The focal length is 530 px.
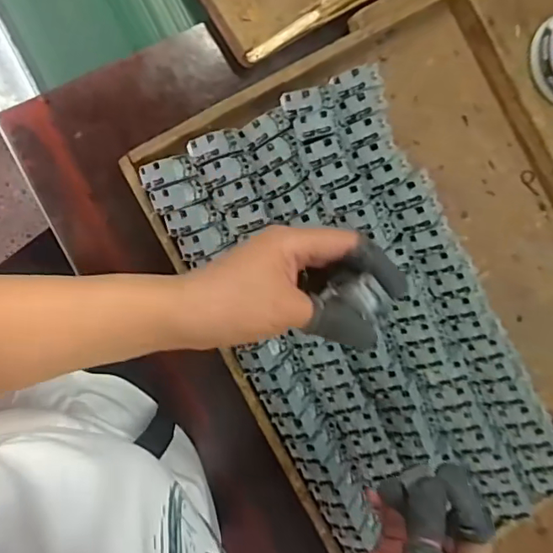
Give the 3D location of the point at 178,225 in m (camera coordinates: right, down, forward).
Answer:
(-0.095, -0.050, 0.482)

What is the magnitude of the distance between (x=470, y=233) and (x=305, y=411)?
255mm

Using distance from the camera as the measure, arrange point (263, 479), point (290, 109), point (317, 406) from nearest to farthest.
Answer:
point (290, 109)
point (317, 406)
point (263, 479)

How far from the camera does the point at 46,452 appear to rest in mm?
244

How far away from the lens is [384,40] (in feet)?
1.793

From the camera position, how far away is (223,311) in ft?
1.076

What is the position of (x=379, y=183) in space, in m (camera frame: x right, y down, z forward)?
(0.093, -0.093, 0.517)

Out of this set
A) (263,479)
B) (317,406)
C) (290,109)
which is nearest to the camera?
(290,109)

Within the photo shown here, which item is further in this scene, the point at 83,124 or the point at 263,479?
the point at 263,479

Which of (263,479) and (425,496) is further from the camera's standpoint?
(263,479)

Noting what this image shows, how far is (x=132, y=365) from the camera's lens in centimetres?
49.1

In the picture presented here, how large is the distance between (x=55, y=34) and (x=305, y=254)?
378 millimetres

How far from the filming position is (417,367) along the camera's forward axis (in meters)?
0.553

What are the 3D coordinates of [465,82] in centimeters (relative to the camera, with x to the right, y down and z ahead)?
(19.2, -20.8, 56.8)

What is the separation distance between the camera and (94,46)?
0.509 m

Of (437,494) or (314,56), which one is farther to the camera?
(314,56)

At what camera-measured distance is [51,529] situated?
0.660 feet

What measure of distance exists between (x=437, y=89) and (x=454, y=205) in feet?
0.404

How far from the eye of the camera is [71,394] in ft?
1.361

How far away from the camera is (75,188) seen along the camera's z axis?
1.678 feet

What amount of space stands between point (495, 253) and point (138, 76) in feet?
1.380

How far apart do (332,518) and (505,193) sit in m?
0.370

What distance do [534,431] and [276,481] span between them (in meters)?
0.255
